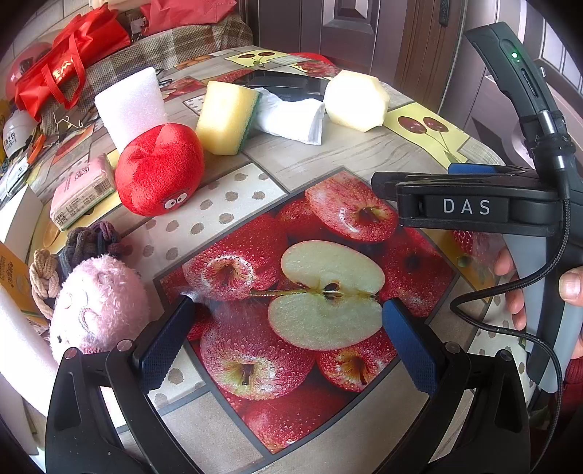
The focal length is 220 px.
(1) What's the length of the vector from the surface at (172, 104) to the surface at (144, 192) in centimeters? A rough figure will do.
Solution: 24 cm
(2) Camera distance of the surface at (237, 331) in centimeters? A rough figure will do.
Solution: 10 cm
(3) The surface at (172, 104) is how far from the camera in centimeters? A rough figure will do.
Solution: 26 cm
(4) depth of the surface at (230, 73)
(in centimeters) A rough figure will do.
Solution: 32 cm
